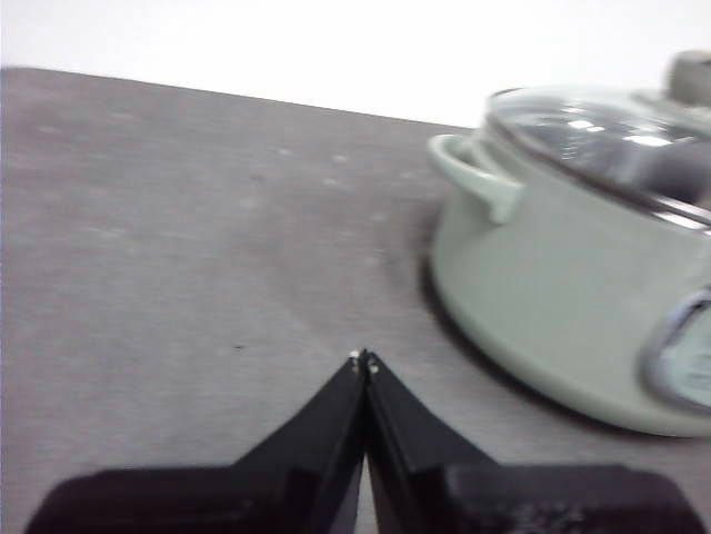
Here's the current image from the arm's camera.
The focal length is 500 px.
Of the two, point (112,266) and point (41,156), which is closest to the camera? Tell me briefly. Point (112,266) is closer.
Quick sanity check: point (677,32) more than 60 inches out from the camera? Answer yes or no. No
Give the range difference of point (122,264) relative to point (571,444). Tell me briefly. The gap is 2.2 inches.
